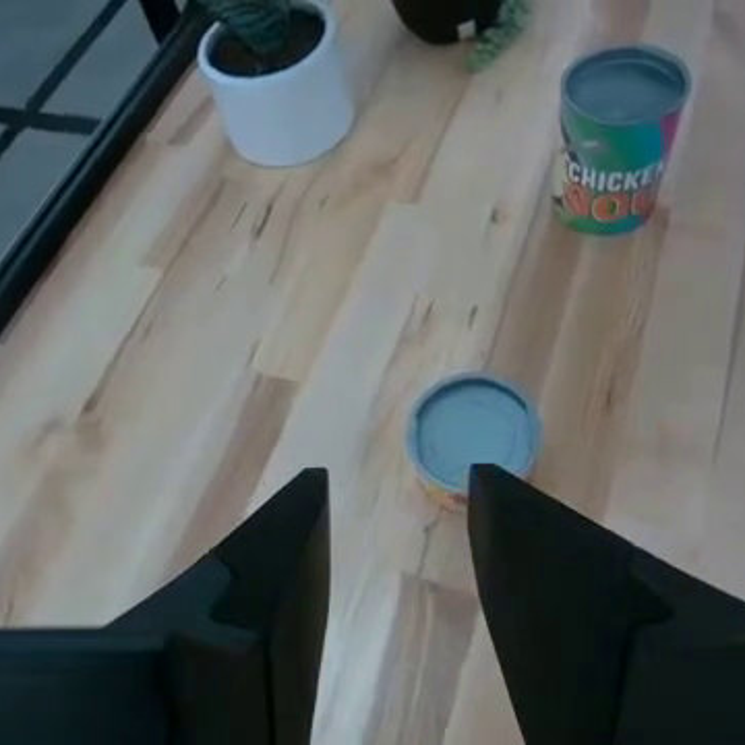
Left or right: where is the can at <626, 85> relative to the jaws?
right
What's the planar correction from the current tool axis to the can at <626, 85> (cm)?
14.6 right, 8.2 up
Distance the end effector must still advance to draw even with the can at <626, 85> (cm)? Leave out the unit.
29.7
